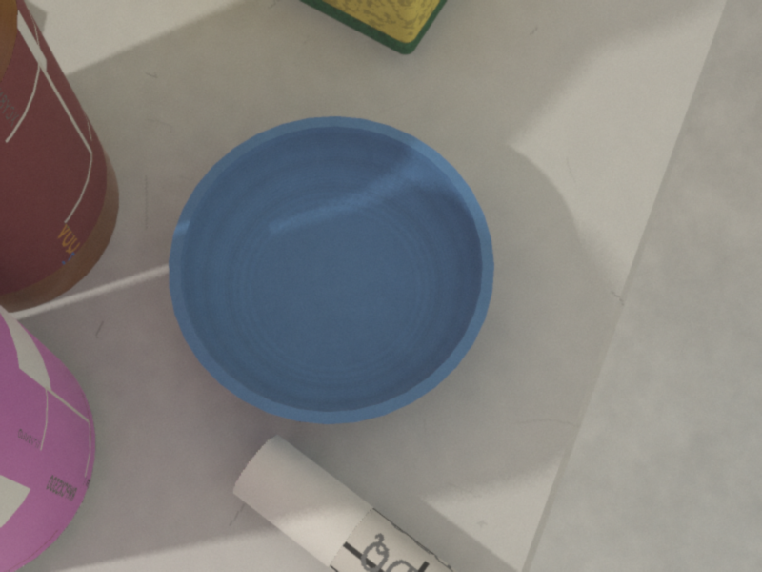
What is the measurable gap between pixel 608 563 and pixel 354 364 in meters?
0.957

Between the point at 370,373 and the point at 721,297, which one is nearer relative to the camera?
the point at 370,373

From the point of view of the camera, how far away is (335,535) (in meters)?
0.266

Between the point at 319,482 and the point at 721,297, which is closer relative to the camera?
the point at 319,482

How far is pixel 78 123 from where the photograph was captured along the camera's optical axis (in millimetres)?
271

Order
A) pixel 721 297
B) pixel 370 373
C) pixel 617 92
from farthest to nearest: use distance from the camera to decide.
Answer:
pixel 721 297 → pixel 617 92 → pixel 370 373

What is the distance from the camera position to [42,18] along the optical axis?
1.088ft

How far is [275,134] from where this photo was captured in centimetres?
29.3

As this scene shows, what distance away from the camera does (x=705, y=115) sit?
52.86 inches

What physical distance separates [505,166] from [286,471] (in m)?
0.109

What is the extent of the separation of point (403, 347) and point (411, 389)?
0.080ft

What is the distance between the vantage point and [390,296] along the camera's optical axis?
30.0cm

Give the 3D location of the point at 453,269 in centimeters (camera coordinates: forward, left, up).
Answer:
(29.6, -1.9, 0.4)

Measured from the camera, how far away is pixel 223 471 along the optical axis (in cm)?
28.9

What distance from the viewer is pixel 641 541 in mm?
1184

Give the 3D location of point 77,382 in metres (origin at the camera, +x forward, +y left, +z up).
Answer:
(0.290, 0.079, -0.025)

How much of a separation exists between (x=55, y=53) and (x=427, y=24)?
11.0 centimetres
